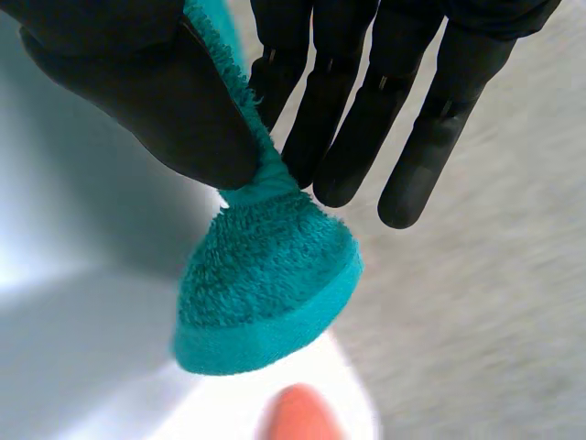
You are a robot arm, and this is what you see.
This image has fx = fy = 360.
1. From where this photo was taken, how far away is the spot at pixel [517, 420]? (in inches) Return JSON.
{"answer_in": 21.5}
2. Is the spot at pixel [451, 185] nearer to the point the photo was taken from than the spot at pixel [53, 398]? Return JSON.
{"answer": false}
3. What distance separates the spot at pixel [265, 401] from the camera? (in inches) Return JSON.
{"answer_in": 15.1}
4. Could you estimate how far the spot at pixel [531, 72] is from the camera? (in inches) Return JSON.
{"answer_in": 20.0}
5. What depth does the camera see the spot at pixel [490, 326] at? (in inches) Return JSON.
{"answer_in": 21.6}
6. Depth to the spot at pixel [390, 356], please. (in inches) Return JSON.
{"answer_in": 23.3}
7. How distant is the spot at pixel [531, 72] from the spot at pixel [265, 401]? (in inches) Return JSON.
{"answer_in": 22.1}
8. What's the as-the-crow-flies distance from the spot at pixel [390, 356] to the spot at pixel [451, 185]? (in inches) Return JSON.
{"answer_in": 11.5}
